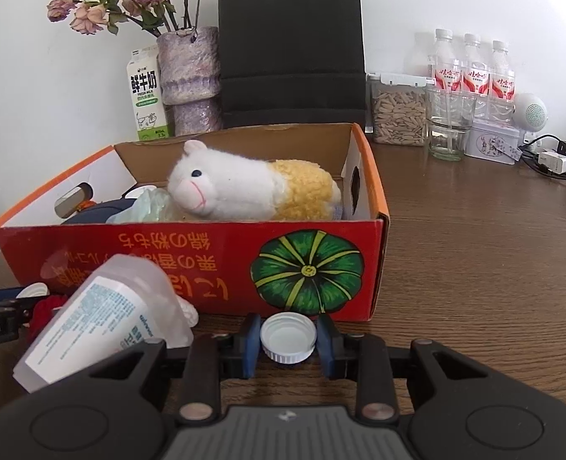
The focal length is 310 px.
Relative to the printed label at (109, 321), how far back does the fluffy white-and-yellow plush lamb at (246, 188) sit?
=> 9.6 cm.
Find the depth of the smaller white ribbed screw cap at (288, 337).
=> 12.4 cm.
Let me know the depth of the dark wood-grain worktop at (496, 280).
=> 19.5 cm.
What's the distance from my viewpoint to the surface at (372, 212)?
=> 16.1 cm.
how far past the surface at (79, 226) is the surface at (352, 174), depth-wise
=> 12.4 cm.
